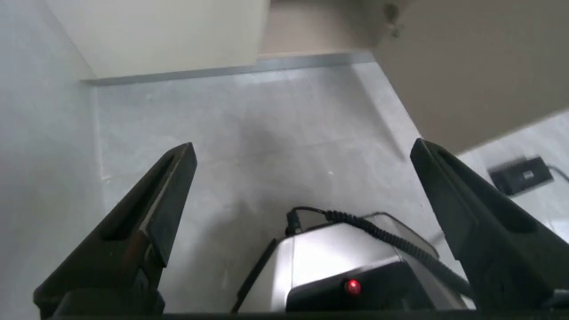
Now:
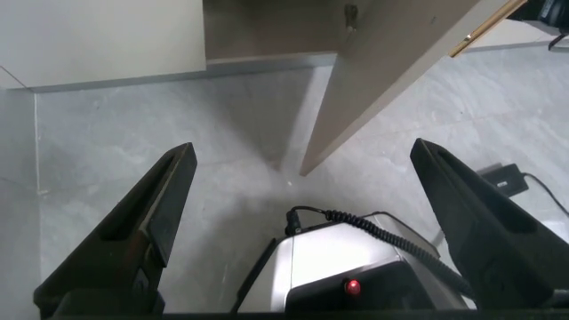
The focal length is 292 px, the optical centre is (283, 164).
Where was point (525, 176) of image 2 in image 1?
[550, 169]
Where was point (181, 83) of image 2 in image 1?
[227, 77]
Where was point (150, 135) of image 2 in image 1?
[200, 126]
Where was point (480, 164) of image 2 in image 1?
[505, 157]
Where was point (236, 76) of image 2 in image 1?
[277, 72]
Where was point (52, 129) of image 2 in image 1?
[111, 119]
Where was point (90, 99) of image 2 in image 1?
[144, 91]
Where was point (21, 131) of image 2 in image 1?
[87, 120]
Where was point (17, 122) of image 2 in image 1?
[84, 111]
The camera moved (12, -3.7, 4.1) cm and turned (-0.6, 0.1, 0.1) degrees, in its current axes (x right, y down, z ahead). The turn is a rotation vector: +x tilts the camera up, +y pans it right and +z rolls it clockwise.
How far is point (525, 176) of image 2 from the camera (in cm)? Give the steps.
Match in image 1: (550, 169)
Lens distortion: small
Without the rotation = (550, 169) rotated by (0.6, -0.1, -0.1) degrees = (549, 165)
Shift in x = 549 - 525 = 24 px
Pixels from centre = 549 - 283 = 266 px
Depth = (focal length * move right - pixels from centre * move ahead) / shift = (292 * 12 - 266 * 4.1) / 24 = (3504 - 1090.6) / 24 = 2413.4 / 24 = 100.6 cm
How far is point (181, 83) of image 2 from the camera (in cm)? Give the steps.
Match in image 1: (227, 77)
Lens distortion: small
Without the rotation = (227, 77) rotated by (0.6, -0.1, -0.1) degrees = (226, 74)
Shift in x = 226 - 181 = 45 px
Pixels from centre = 226 - 283 = -57 px
Depth = (focal length * move right - pixels from centre * move ahead) / shift = (292 * 12 - (-57) * 4.1) / 45 = (3504 - (-233.7)) / 45 = 3737.7 / 45 = 83.1 cm
